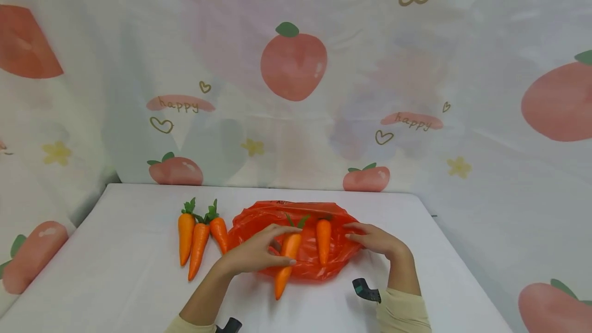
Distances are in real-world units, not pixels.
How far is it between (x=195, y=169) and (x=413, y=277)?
0.63m

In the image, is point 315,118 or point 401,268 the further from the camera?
point 315,118

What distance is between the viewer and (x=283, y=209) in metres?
0.59

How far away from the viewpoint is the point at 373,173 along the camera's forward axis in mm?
726

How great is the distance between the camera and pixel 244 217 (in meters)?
0.51

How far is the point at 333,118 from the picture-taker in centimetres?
59.6

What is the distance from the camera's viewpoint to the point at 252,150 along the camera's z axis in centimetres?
65.3

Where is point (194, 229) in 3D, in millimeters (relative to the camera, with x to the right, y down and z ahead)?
(-228, 174, 563)

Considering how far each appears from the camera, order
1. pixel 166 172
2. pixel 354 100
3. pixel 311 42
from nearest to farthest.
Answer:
pixel 311 42
pixel 354 100
pixel 166 172

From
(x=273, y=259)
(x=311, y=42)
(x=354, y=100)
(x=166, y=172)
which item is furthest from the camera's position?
(x=166, y=172)

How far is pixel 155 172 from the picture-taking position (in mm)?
685

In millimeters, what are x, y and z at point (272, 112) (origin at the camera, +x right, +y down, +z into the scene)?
(-32, -153, 566)

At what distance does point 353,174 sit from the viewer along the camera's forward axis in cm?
72.8

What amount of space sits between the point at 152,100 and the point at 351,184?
25.06 inches

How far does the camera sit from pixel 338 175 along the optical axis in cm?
72.5

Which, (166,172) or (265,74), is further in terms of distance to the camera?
(166,172)

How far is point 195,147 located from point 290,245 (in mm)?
409

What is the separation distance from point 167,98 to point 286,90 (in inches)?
11.46

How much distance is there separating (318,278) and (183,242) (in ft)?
1.09

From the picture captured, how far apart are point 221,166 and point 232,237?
0.28 m

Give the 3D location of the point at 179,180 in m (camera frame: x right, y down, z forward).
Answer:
(-0.336, 0.046, 0.707)

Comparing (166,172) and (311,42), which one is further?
(166,172)

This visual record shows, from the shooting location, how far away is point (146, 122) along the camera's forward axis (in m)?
0.58
